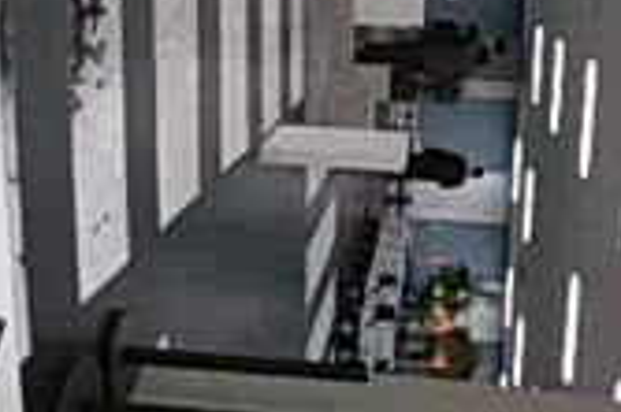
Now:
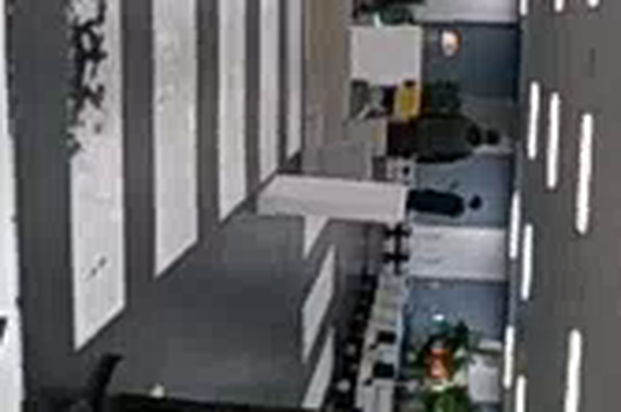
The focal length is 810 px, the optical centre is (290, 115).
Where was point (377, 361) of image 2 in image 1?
[379, 304]
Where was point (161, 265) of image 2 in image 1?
[165, 219]
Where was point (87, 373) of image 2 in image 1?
[92, 328]
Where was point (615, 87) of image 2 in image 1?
[620, 33]
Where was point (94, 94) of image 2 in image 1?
[95, 51]
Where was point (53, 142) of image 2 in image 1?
[55, 101]
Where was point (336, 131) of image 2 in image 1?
[339, 79]
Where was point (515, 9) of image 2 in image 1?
out of view
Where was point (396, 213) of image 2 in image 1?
[397, 163]
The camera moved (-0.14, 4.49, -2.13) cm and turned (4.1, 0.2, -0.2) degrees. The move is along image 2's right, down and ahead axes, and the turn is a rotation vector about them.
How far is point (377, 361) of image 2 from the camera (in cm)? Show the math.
Same point in image 1: (379, 304)
Lens distortion: small
Corrected for the turn = (379, 304) rotated by (-4.1, -0.2, 0.2) degrees = (377, 366)
Parallax in y = 366 - 361 = 5 px, too small to triangulate
Depth by eye: about 971.1 cm
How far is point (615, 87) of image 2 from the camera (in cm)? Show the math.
Same point in image 1: (620, 33)
Lens distortion: small
Corrected for the turn = (620, 33) rotated by (-4.1, -0.2, 0.2) degrees = (615, 92)
Parallax in y = 92 - 87 = 5 px, too small to triangulate
Depth by eye: about 725.0 cm
